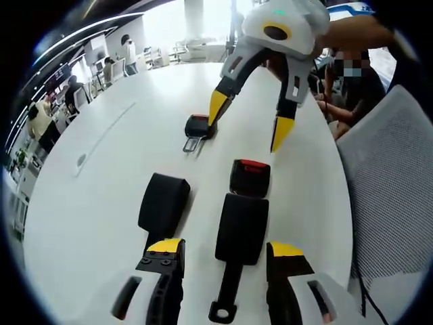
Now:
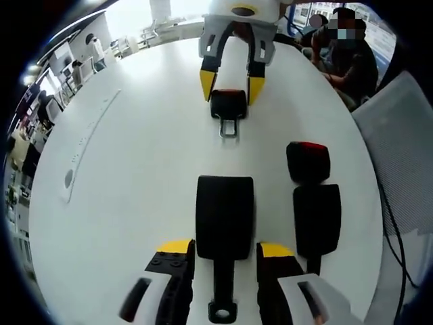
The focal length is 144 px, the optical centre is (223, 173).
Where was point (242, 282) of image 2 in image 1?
hidden
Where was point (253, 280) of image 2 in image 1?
hidden
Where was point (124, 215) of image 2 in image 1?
[109, 189]
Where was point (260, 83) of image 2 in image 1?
moved
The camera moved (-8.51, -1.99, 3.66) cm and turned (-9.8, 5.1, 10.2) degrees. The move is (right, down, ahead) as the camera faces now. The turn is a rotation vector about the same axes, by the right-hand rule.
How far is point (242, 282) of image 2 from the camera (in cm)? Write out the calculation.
Match in image 1: hidden, so can't triangulate
Depth ≈ 11.2 cm
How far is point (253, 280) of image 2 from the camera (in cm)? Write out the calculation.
Match in image 1: hidden, so can't triangulate
Depth ≈ 11.3 cm
